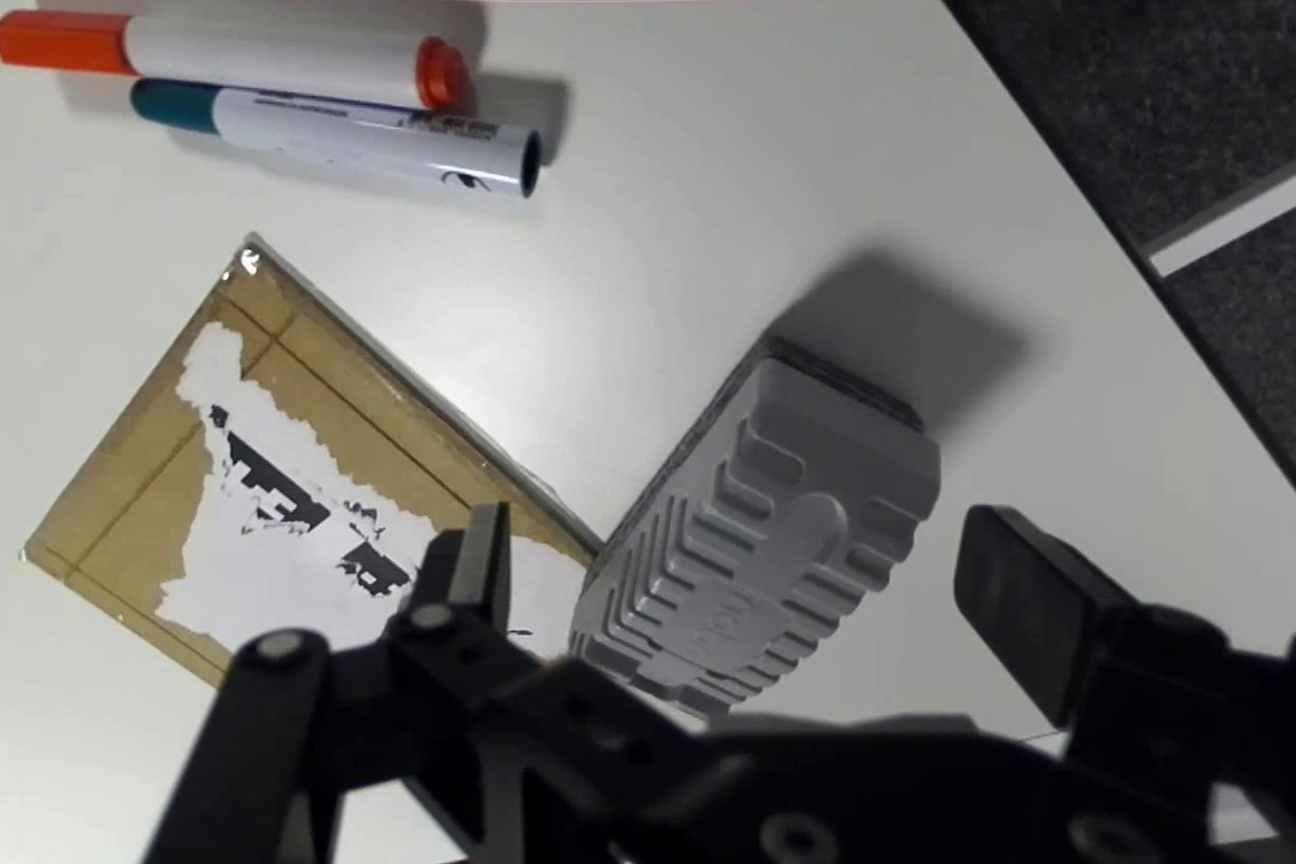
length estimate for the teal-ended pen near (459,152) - 121 mm
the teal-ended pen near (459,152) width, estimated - 16 mm
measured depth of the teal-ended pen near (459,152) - 214 mm
